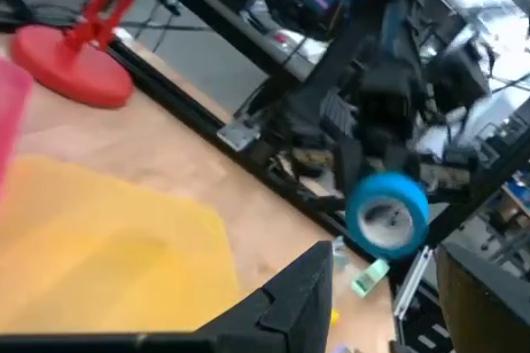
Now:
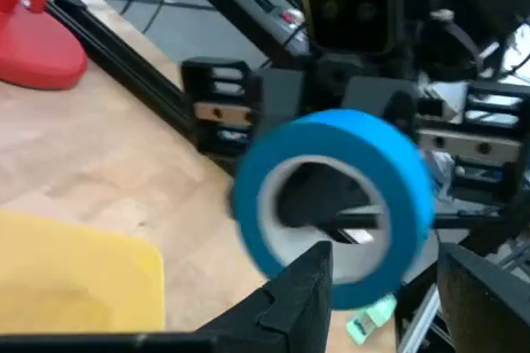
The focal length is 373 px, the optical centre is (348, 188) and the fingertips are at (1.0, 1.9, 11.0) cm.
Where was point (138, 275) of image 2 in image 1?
[206, 231]
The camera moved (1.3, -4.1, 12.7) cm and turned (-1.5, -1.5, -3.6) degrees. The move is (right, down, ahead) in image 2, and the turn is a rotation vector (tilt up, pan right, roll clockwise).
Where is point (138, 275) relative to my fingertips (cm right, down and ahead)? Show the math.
Same point in image 1: (206, 231)
Lens distortion: small
With the camera's turn undone = (206, 231) rotated by (1.5, 1.5, 3.6) degrees = (215, 212)
Shift in x = 215 - 138 = 77 px
Pixels from centre = 215 - 348 = -133 px
Depth = (focal length * move right - pixels from centre * move ahead) / shift = (373 * 1.3 - (-133) * 12.7) / 77 = (484.9 - (-1689.1)) / 77 = 2174 / 77 = 28.2 cm
Right of the camera: about -16.0 cm
Down from the camera: about 6.7 cm
Offset = (right, down, depth) - fingertips = (-16.0, 6.7, 28.2) - (1.0, 1.9, 11.0) = (-17.0, 4.8, 17.2) cm
Between the fingers? no
